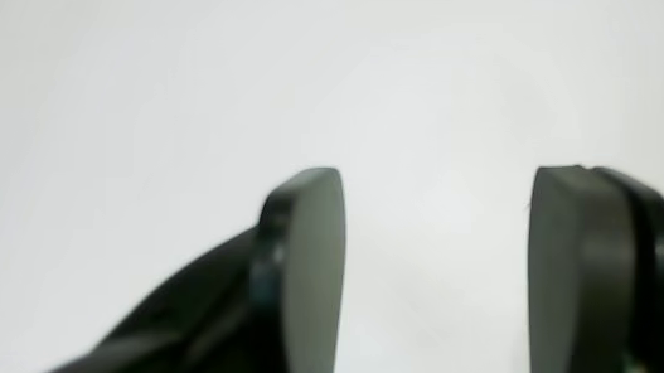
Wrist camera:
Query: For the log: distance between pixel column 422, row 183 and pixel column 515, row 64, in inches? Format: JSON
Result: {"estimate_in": 1.9}
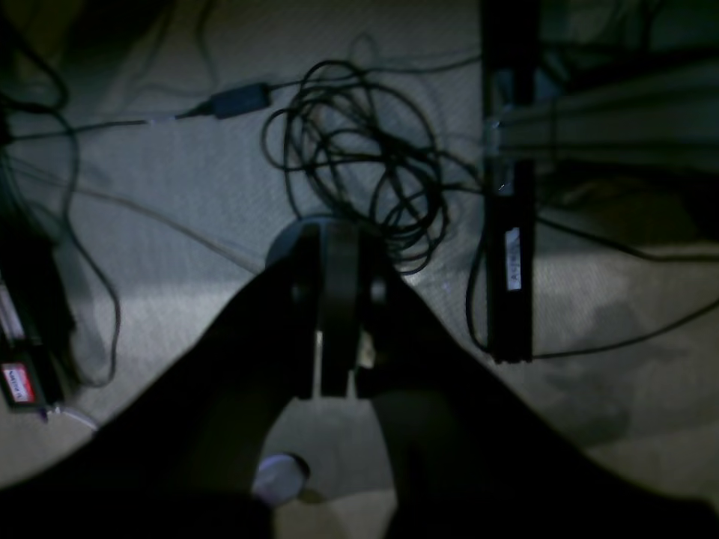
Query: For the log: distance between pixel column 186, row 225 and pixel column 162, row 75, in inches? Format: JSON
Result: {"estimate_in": 3.6}
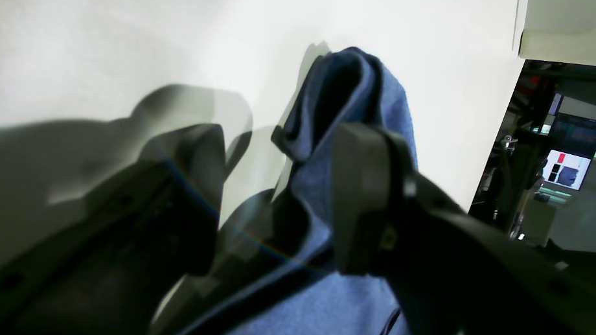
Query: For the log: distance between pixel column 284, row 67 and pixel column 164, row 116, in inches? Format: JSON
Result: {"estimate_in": 2.5}
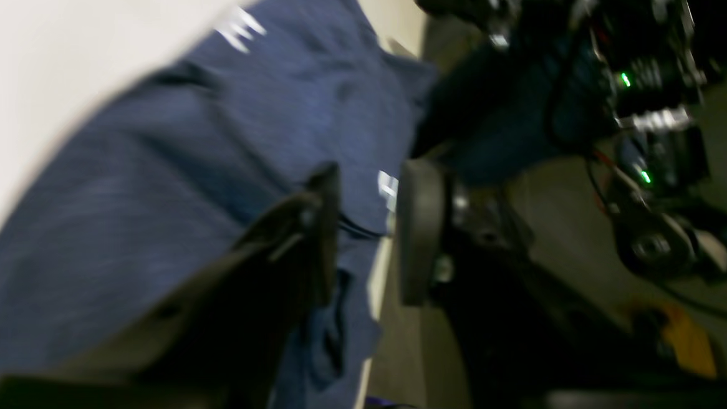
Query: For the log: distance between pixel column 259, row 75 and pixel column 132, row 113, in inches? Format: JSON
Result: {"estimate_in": 3.6}
